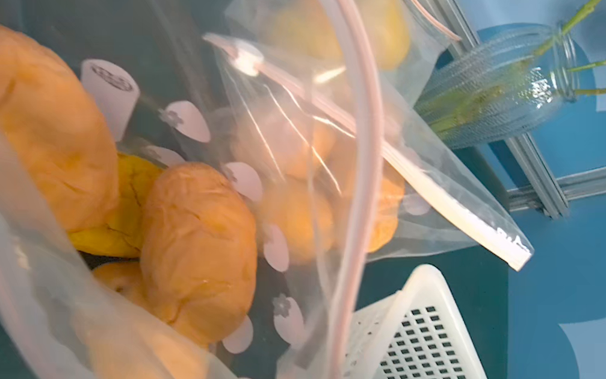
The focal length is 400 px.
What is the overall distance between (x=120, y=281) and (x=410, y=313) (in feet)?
0.895

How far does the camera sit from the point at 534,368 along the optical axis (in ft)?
2.234

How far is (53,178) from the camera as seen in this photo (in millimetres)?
159

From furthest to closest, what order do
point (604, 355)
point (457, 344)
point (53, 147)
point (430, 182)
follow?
point (604, 355)
point (457, 344)
point (430, 182)
point (53, 147)

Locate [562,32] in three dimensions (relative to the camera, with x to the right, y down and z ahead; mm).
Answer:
(244, -134, 403)

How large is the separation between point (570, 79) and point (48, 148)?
0.440 metres

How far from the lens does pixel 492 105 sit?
0.434 metres

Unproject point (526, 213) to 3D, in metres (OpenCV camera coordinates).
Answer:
(0.437, 0.049, 0.792)

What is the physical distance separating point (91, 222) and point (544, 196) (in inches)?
30.40

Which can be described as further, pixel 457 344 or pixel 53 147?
pixel 457 344

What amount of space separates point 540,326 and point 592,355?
0.277ft

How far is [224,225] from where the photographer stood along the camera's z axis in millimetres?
191

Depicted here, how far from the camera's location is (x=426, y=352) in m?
0.390

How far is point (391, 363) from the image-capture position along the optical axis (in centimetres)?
41.2

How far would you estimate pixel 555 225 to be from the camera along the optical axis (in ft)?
2.481

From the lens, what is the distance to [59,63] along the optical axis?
0.170 m

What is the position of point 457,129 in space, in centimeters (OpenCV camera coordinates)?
(17.3, -5.9, 46.6)

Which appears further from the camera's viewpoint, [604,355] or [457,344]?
[604,355]

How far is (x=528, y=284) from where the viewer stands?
29.17 inches

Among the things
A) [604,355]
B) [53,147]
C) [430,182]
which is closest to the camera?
[53,147]

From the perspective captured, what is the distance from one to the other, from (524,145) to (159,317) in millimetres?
671
